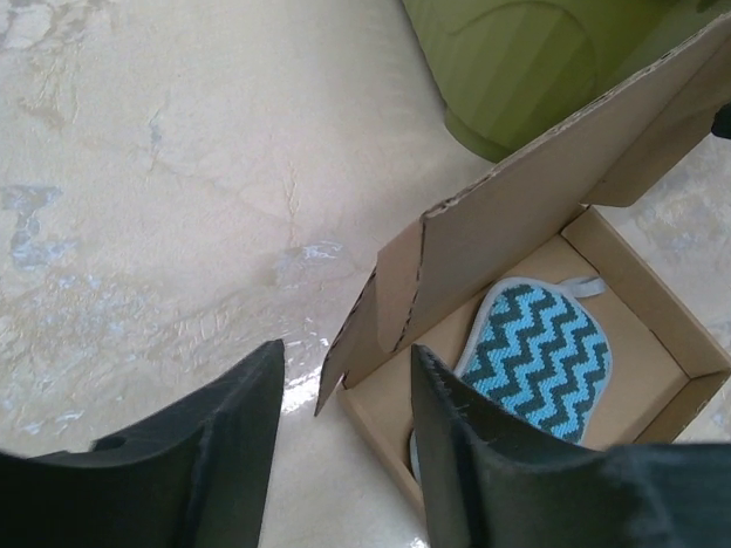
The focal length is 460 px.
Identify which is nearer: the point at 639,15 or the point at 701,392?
the point at 639,15

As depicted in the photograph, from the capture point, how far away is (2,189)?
26.9cm

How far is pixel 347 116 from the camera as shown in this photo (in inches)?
12.99

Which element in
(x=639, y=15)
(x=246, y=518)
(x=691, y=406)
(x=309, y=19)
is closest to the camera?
(x=246, y=518)

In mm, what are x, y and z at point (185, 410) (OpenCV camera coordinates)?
(-36, 27, 90)

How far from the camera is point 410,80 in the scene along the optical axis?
0.35m

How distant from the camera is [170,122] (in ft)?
1.00

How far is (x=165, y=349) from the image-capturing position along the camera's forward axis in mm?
250

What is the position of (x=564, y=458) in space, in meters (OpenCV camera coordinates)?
(0.027, 0.025, 0.061)

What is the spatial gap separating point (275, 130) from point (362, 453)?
21.7 cm

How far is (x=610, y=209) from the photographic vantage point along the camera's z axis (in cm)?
33.8

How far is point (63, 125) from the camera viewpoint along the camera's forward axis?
291mm

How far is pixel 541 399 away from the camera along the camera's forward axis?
24.9 cm

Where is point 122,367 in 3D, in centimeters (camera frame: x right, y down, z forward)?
(-13.0, 5.0, 24.3)

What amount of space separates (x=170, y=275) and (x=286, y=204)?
83mm

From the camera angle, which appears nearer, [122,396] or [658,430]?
[122,396]

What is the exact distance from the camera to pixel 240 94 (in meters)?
0.32

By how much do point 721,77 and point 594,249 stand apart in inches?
5.51

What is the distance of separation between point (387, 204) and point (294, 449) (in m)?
0.16

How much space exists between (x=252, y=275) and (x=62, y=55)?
8.13 inches

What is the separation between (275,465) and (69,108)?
260mm

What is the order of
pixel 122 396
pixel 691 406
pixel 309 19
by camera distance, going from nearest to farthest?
pixel 122 396
pixel 691 406
pixel 309 19

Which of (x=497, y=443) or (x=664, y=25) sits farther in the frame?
(x=664, y=25)
